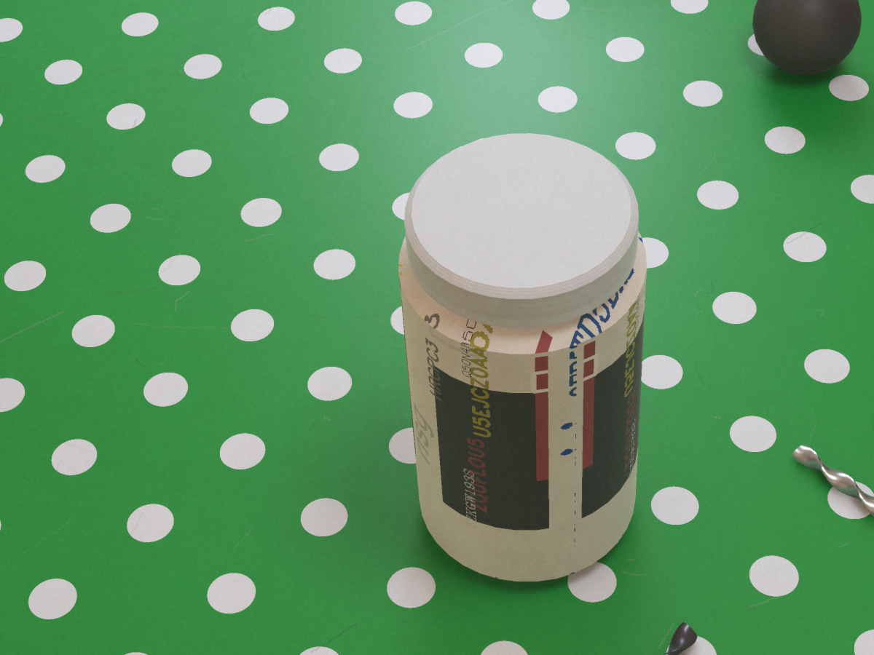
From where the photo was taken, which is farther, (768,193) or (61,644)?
(768,193)

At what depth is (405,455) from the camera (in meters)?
0.614

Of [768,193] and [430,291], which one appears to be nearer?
[430,291]

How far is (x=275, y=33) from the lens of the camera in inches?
29.82

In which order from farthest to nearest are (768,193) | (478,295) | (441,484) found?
(768,193) > (441,484) > (478,295)

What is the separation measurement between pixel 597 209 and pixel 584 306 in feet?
0.090

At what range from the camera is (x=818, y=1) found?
697 mm

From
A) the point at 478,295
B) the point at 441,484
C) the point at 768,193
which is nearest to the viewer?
the point at 478,295

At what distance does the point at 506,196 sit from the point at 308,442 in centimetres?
14.7

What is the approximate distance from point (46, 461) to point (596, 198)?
0.217 metres

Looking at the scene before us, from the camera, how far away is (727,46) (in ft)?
2.425

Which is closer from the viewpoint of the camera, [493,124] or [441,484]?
[441,484]

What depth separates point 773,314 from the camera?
2.122ft

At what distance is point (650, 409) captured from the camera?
2.040ft

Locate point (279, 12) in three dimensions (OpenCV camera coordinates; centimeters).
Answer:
(-6.3, -12.6, 76.6)

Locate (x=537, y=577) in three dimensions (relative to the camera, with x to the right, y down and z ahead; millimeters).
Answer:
(30, 74, 571)

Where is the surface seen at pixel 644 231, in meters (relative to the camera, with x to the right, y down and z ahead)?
(0.073, -0.034, 0.675)

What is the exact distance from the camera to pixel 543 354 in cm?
49.6

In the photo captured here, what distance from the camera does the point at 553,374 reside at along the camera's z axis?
503 mm

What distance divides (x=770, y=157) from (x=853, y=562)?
0.178 meters

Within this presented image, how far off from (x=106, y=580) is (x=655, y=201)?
237 millimetres

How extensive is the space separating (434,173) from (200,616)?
0.522ft

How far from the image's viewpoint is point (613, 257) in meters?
0.490
